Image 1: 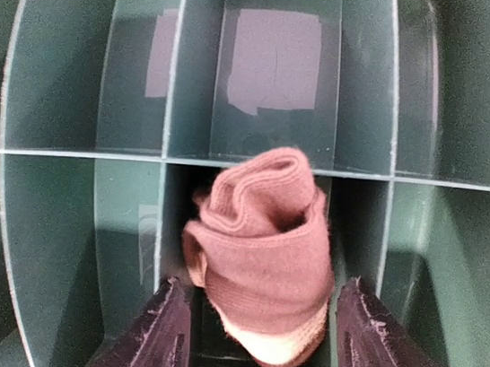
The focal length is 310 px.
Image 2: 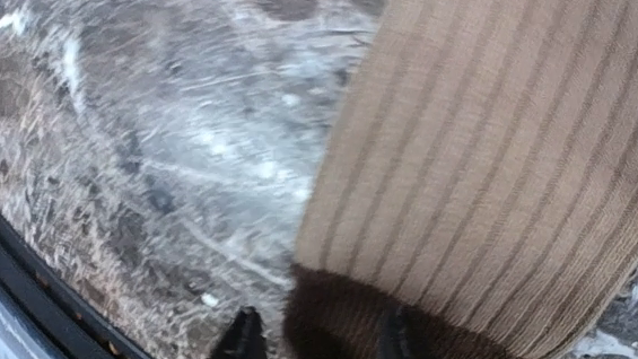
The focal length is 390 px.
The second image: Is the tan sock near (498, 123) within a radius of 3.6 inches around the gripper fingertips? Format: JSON {"result": true}
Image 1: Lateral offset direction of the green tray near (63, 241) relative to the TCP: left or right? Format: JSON {"result": "left"}
